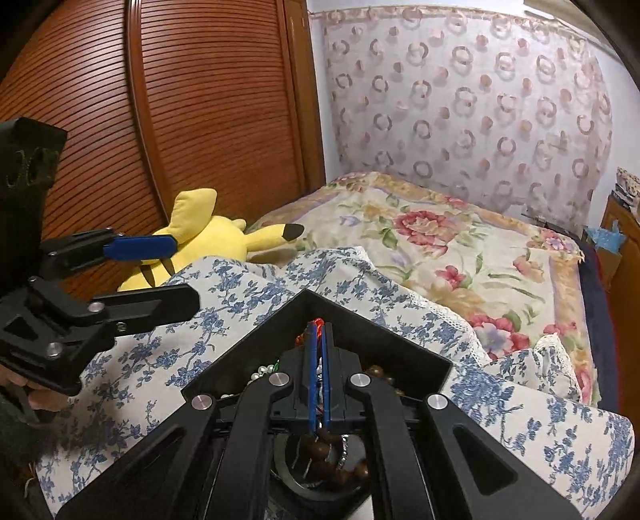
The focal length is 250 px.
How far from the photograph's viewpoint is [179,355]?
0.726 ft

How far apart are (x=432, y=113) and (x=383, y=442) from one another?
1.933m

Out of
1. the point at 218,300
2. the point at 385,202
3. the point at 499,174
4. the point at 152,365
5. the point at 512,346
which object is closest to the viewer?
the point at 152,365

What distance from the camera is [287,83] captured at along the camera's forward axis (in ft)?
2.937

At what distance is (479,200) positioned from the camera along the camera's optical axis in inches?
60.17

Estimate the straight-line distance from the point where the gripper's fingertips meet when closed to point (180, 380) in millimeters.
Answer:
169

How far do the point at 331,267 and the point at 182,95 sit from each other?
75.4cm

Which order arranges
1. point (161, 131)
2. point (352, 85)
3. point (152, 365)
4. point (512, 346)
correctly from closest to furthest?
point (152, 365), point (512, 346), point (161, 131), point (352, 85)

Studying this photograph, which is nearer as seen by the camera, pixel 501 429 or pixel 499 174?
pixel 501 429

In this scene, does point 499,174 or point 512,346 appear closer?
point 512,346

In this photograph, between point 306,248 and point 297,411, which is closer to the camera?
point 297,411

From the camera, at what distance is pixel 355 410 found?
6.9 centimetres

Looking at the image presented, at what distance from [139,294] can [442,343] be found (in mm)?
549

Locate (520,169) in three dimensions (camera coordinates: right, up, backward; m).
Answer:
(1.408, 0.703, -1.183)

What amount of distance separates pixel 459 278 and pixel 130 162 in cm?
109.0

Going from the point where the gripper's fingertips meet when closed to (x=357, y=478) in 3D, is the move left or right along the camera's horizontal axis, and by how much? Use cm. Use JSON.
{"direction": "right", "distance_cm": 2.3}

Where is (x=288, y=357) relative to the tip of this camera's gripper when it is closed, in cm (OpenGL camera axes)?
(-1.4, 0.1, 3.2)

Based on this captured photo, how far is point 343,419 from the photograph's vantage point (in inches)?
2.59

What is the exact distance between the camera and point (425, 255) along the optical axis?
748 mm

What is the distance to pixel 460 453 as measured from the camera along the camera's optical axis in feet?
0.141

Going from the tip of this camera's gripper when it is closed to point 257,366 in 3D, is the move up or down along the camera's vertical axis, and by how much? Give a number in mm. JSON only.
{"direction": "down", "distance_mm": 40}

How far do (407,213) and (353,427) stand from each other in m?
1.046

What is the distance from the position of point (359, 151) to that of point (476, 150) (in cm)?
98.3

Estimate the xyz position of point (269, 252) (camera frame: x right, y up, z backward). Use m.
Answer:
(-0.147, 0.052, -0.725)

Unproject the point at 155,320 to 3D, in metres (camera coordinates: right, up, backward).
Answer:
(-0.070, -0.022, -0.087)

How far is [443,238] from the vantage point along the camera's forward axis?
0.828 m

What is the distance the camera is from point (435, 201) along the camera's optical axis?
1.059 meters
